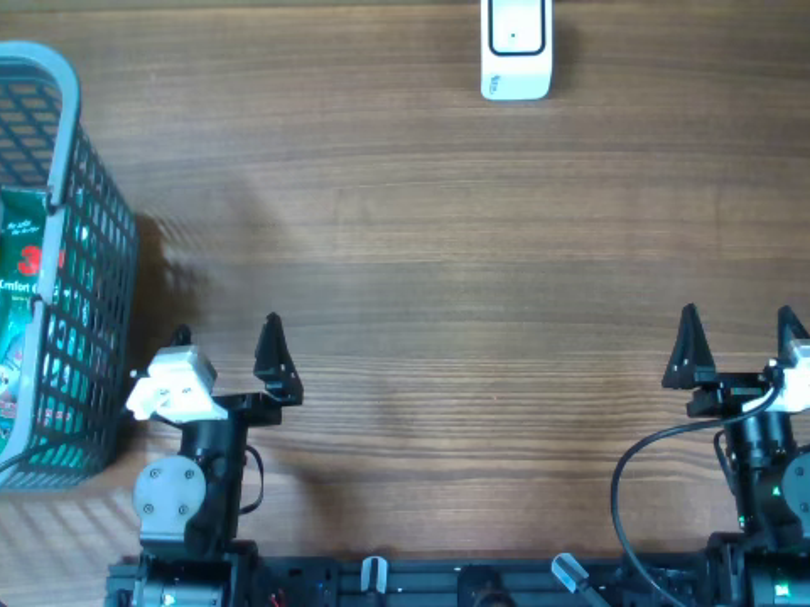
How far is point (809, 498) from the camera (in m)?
0.580
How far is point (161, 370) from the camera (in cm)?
72.1
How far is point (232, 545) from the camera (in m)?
0.709
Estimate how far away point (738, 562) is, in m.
0.641
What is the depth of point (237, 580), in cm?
64.3
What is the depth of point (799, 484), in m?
0.584
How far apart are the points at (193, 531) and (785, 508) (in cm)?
45.7
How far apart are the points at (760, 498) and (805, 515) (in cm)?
5.3
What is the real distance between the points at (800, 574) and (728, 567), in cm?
5.6
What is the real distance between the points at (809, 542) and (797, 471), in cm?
5.2
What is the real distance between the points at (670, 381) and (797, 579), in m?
0.191
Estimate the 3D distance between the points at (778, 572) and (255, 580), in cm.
45.1
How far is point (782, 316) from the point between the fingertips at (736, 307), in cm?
4.8
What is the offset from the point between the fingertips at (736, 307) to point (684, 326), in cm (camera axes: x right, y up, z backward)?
-5.3, -1.7, 1.0
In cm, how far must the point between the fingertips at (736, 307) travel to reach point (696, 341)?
7.6
